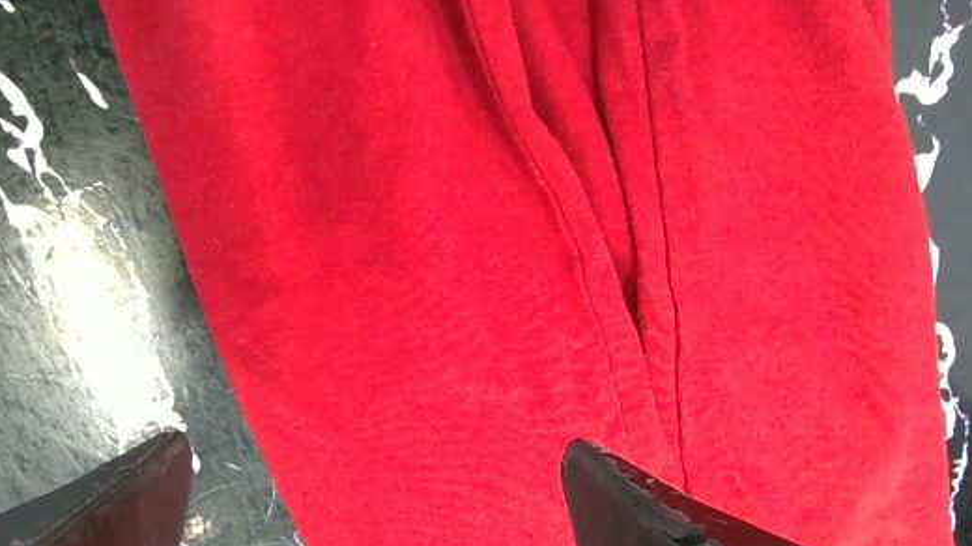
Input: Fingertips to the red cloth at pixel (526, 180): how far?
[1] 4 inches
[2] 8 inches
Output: [1] 4 inches
